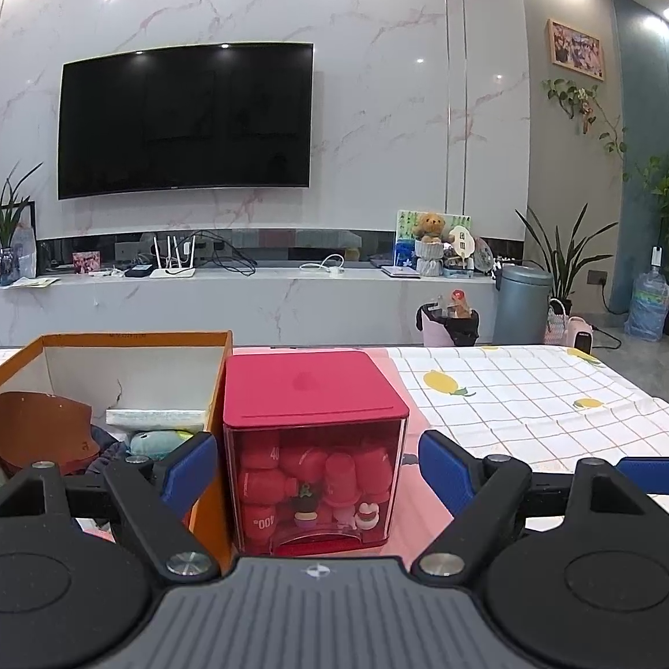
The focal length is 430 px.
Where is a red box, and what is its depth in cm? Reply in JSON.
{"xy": [316, 425], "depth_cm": 24.0}
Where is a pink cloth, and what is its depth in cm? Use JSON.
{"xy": [418, 514], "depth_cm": 32.0}
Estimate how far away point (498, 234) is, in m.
2.04
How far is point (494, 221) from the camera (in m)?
2.01
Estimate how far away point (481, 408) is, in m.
0.49
